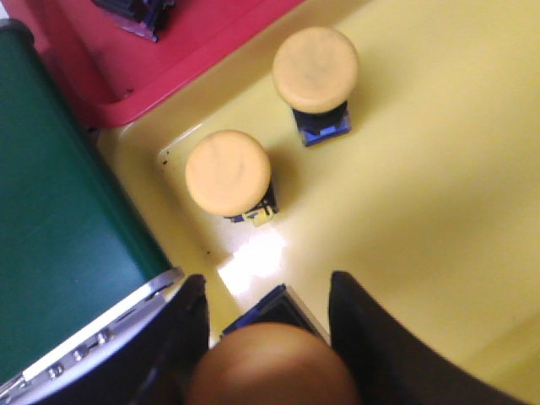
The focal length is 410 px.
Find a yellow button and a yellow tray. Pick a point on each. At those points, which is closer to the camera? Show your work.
Yellow button: pixel (228, 168), depth ≈ 18.5 cm
Yellow tray: pixel (417, 202), depth ≈ 24.6 cm
Comparison: 18.5 < 24.6
Answer: yellow button
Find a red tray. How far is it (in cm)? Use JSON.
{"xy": [113, 75], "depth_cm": 27.8}
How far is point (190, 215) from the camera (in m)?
0.26
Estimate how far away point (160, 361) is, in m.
0.07
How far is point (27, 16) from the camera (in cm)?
25.7
